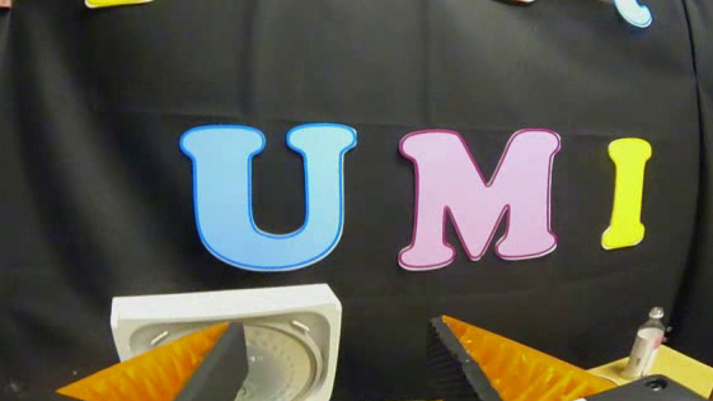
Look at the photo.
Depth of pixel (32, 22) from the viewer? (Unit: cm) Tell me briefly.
Pixel (32, 22) is at a depth of 60.3 cm.
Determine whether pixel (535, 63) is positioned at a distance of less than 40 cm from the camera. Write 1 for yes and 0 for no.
0
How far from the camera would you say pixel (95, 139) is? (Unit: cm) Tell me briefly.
The distance from the camera to pixel (95, 139) is 67.2 cm.
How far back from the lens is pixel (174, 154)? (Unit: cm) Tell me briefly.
The distance between the lens and pixel (174, 154) is 70.7 cm.
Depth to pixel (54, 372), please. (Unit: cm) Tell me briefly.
The camera depth at pixel (54, 372) is 66.7 cm.
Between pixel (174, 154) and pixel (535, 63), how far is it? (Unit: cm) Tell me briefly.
Between pixel (535, 63) and pixel (174, 154), the distance is 79.0 cm.
